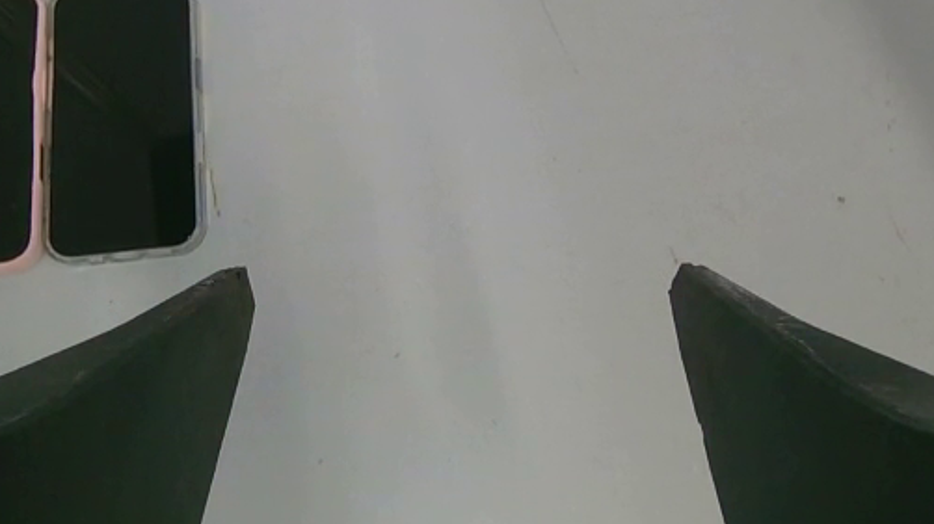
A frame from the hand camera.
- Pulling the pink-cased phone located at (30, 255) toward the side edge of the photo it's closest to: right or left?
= left
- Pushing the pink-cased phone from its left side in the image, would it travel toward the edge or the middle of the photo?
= the middle
